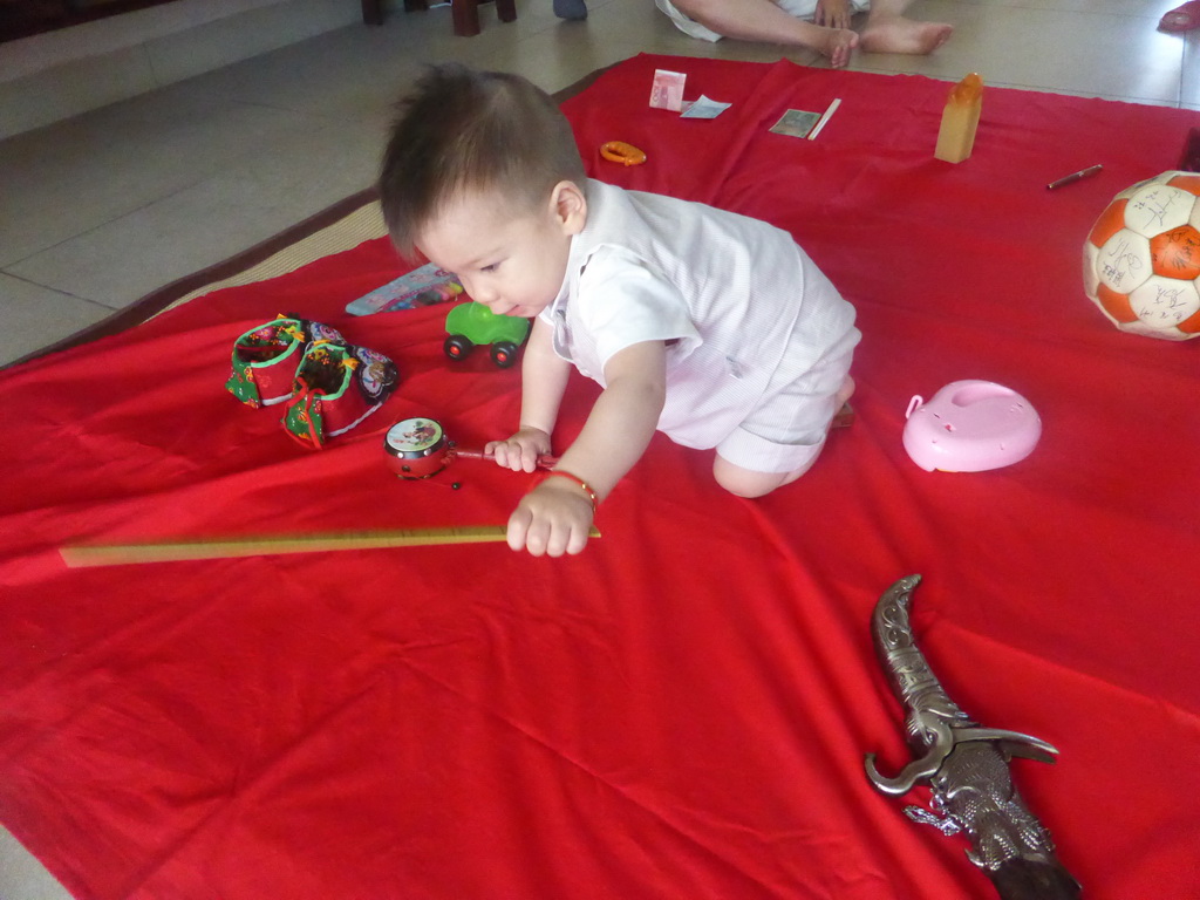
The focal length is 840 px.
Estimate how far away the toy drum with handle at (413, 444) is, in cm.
99.7
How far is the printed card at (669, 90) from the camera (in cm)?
191.2
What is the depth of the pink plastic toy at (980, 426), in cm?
98.2
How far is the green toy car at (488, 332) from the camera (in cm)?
117.9
